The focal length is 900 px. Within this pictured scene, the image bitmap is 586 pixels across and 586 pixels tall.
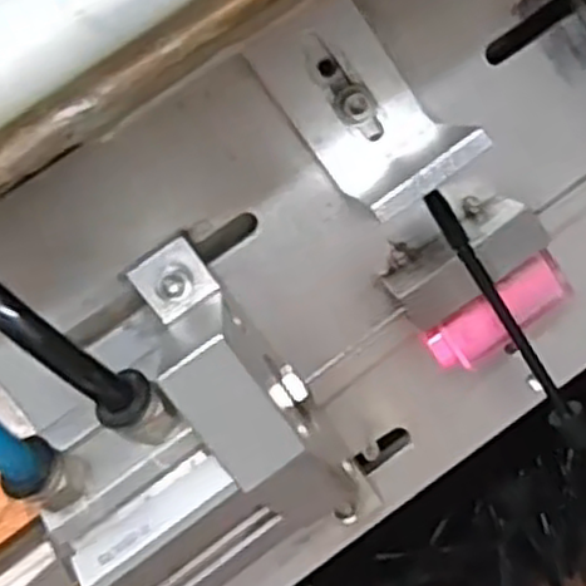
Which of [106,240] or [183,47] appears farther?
[106,240]

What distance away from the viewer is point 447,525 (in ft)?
1.647

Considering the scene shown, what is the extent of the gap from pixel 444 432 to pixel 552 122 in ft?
0.364

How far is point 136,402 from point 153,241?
0.250ft

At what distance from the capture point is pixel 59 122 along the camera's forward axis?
0.681ft

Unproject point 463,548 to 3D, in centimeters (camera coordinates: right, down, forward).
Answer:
(9.4, 13.8, 50.3)

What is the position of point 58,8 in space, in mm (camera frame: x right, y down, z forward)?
(-49, -61, 192)

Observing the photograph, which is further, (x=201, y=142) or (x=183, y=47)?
(x=201, y=142)

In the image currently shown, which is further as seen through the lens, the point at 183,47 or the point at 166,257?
the point at 166,257

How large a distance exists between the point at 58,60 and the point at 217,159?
9.9 cm

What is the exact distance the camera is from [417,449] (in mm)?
309

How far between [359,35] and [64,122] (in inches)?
4.19

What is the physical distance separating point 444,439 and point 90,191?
14.3 centimetres

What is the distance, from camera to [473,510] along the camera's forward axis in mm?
499

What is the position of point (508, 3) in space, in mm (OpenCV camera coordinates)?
(70, -95, 281)

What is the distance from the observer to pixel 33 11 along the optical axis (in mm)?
192

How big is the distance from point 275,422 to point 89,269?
0.303ft

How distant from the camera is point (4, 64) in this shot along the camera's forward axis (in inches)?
7.62

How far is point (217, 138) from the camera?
0.287 meters

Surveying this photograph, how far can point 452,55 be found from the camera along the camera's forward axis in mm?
284

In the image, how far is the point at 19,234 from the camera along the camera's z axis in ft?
0.959
